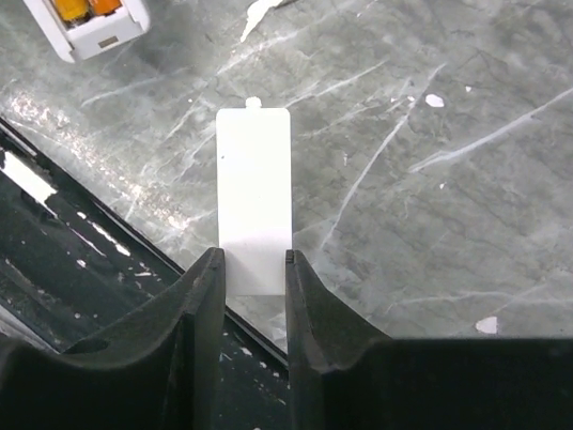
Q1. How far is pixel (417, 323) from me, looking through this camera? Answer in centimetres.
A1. 22.1

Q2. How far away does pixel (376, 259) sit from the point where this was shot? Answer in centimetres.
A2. 21.7

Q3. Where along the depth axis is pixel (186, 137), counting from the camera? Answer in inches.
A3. 8.4

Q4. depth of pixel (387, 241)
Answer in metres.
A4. 0.216

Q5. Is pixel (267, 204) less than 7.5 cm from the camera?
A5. Nope

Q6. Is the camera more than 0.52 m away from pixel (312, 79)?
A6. Nope

